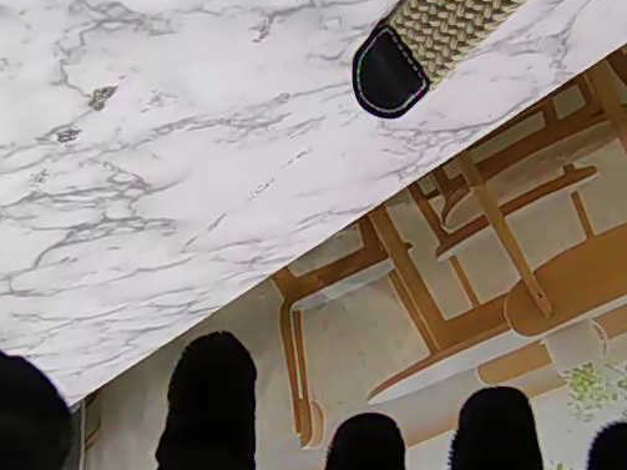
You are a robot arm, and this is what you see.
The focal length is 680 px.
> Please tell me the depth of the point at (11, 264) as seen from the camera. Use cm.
36.0
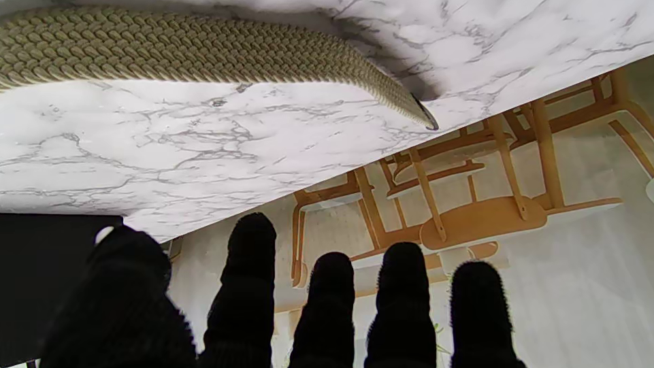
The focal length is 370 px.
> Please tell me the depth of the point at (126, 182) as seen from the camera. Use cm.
35.0
